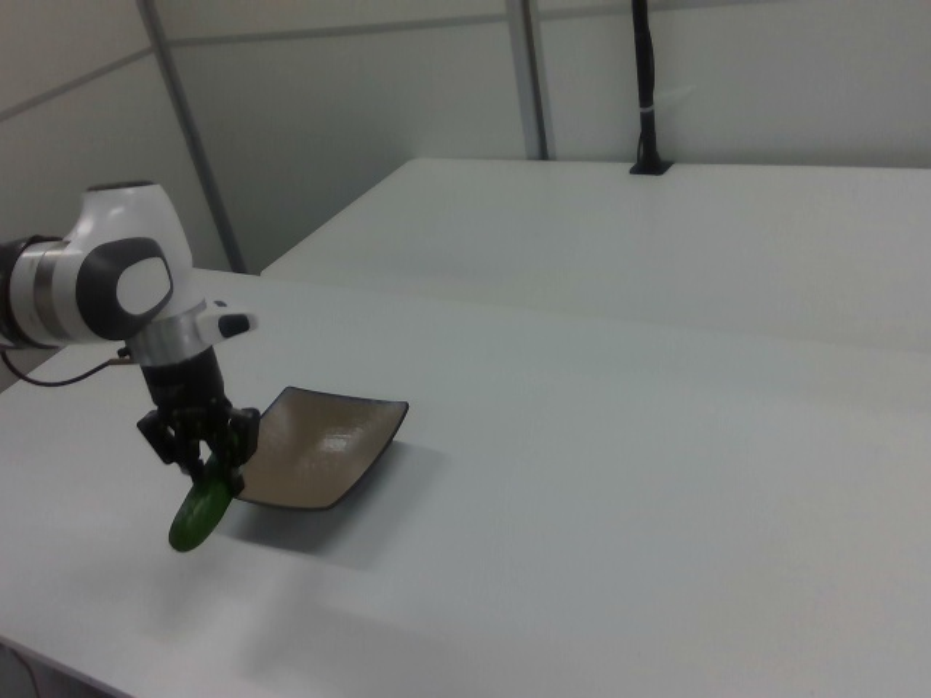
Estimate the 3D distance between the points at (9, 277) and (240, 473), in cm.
32.4
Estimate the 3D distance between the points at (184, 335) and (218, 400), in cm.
8.8
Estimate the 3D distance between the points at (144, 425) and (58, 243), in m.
0.25
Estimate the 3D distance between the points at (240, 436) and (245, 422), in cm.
1.9
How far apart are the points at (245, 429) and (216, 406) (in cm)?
3.9
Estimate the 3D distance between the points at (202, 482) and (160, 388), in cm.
14.4
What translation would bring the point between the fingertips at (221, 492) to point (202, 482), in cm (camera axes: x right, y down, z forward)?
-2.1, -1.2, -0.1
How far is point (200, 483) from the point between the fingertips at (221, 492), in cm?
2.6
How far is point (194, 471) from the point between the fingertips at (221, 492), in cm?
4.0
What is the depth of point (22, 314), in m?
0.78
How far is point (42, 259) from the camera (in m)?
0.78
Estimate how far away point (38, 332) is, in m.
0.79
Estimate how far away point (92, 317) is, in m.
0.77
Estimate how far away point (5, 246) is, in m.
0.81
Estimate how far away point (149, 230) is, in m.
0.83
